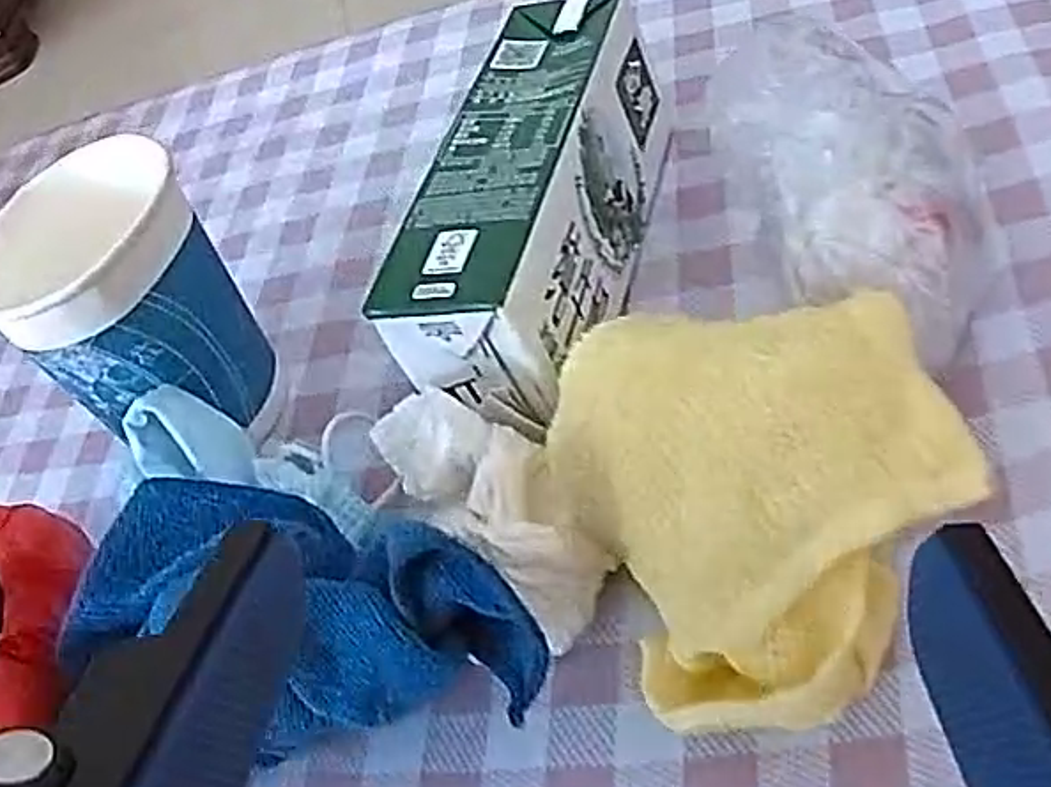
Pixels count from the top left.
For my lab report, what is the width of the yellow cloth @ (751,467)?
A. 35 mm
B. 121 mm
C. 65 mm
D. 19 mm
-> C.
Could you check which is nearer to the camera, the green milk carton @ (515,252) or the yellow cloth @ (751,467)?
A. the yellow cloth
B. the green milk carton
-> A.
